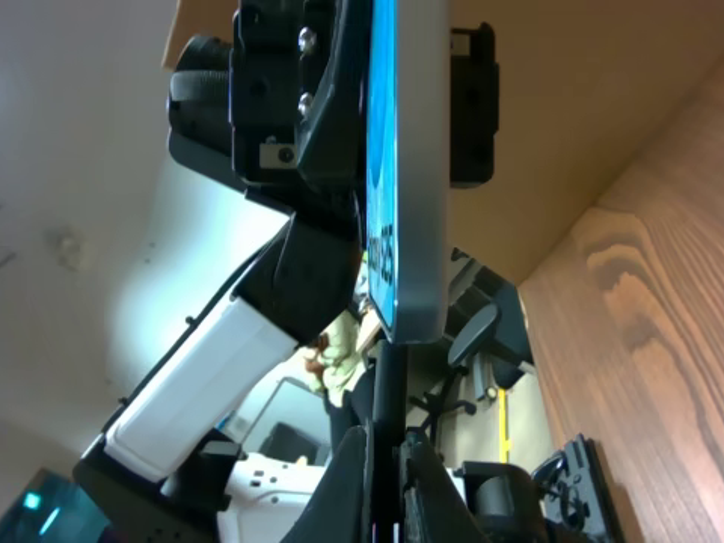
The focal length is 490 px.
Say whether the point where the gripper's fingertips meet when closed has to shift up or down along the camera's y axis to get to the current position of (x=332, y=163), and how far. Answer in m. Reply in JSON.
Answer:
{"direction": "up", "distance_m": 0.070}

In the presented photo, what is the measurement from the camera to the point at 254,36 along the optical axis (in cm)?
17.2

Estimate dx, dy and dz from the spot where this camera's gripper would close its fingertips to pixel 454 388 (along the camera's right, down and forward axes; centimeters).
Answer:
(49.9, 59.6, 251.8)

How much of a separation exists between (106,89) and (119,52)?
18.2 cm

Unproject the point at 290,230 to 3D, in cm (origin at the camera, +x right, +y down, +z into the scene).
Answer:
(-4.0, -2.3, 27.9)

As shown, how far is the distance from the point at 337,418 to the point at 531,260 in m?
1.786

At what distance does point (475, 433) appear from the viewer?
2161 millimetres

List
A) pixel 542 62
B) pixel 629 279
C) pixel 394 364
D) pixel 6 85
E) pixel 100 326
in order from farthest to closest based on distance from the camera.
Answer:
pixel 100 326 > pixel 6 85 > pixel 542 62 > pixel 629 279 > pixel 394 364

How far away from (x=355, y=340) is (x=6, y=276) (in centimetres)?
191.5

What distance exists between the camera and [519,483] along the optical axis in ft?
1.317

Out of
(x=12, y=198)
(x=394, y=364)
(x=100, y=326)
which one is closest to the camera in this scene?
(x=394, y=364)

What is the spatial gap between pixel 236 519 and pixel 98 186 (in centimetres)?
243.2

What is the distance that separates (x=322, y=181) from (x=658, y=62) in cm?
69.2

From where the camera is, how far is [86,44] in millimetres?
2099

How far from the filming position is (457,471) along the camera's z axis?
41.2 cm

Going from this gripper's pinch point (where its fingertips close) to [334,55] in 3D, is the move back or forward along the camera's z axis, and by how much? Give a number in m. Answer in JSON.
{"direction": "forward", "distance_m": 0.027}

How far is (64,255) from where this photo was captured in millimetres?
2627

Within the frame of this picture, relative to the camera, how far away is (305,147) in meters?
0.154

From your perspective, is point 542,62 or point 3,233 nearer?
point 542,62

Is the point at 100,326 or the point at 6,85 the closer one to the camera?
the point at 6,85

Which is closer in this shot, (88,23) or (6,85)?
(88,23)

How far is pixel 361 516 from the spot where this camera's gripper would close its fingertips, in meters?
0.033

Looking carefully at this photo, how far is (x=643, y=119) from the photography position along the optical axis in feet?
2.268

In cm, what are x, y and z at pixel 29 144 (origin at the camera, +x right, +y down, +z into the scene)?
(-153.1, -58.9, 232.7)

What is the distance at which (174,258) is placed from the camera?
259.2 centimetres

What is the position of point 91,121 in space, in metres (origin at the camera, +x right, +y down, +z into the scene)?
(-1.219, -0.679, 2.265)

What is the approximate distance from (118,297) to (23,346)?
71.4 centimetres
